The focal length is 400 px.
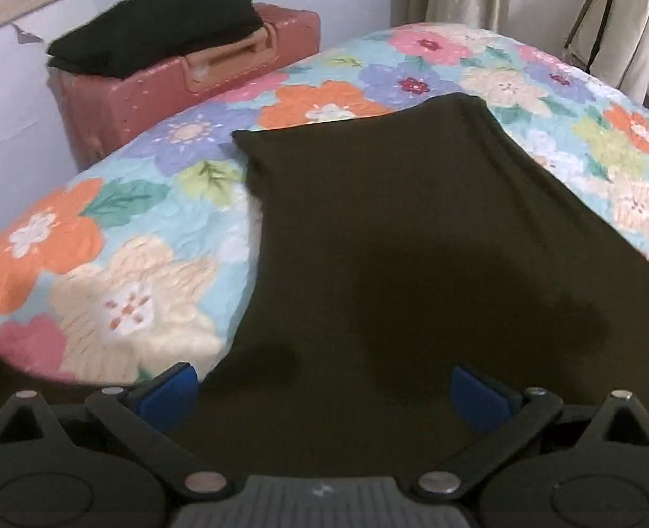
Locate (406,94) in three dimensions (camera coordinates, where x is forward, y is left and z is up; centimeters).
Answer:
(52.1, -11.6, 24.1)

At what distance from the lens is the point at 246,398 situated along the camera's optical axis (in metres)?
0.243

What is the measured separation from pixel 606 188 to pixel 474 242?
0.270m

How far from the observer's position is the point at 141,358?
0.264 meters

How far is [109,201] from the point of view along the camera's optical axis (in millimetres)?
367

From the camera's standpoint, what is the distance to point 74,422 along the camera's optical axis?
7.7 cm

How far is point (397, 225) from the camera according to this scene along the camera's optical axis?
338mm

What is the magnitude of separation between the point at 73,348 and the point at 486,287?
13.10 inches

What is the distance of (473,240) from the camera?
0.331 meters

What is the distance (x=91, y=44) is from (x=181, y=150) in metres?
0.276

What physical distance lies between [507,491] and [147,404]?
0.307 feet

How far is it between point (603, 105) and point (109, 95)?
0.825 metres

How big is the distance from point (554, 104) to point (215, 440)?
2.195 ft

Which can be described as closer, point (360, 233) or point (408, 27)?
point (360, 233)

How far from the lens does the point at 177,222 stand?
0.351 metres

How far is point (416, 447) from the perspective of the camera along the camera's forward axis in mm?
223

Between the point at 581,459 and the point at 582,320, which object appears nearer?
the point at 581,459

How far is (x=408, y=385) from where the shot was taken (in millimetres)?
249

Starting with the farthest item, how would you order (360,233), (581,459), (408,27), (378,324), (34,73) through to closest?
(408,27) > (34,73) > (360,233) > (378,324) > (581,459)

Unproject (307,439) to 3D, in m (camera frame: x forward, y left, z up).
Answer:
(0.226, 0.011, -0.107)

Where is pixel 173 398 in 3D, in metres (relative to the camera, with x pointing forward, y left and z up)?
(0.118, 0.049, -0.044)

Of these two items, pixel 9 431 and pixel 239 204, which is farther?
pixel 239 204

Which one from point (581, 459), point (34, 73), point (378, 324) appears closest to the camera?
point (581, 459)
